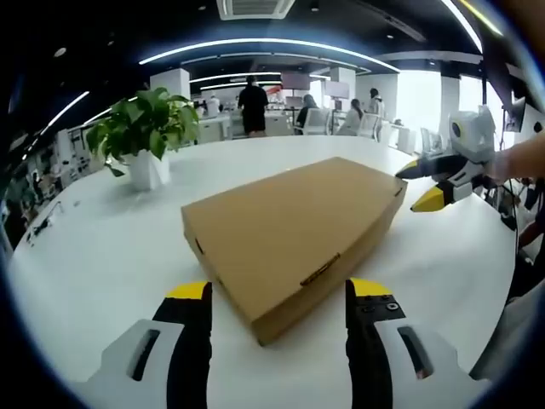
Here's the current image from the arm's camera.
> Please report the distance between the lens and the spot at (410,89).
3.32 m
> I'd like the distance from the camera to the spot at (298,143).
0.84 m
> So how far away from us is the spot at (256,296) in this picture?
0.10 m
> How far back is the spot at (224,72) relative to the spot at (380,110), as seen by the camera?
2.08 m
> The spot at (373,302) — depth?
0.07 m
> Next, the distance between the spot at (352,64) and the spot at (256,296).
6.51 m
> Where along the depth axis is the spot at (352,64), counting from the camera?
4.14 m
